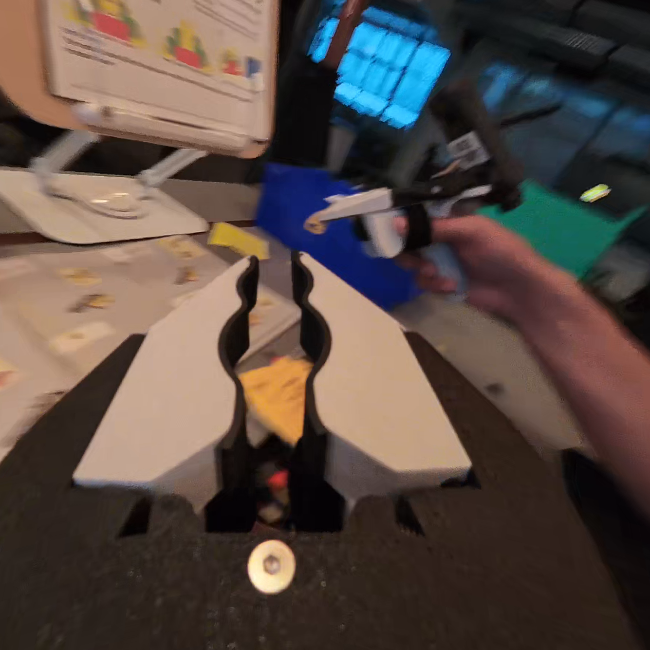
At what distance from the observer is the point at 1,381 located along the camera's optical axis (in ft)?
0.648

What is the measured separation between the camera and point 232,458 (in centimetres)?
7.2

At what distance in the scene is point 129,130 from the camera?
323 millimetres

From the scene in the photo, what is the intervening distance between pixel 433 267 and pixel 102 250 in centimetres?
33.1

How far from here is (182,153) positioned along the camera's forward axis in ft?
1.551

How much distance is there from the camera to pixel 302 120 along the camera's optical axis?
1454mm

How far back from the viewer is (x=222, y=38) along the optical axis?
401 millimetres

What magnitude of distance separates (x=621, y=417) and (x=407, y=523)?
351mm

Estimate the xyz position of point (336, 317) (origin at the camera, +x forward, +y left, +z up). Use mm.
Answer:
(102, -2, 3)

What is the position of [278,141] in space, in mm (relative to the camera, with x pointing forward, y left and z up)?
(1348, 177, 668)

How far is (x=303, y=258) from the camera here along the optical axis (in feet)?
0.420

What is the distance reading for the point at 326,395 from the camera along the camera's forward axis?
8.1 cm

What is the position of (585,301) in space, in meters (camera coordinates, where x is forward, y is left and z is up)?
(0.346, -0.208, 0.022)

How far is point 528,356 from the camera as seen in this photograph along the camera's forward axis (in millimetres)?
700
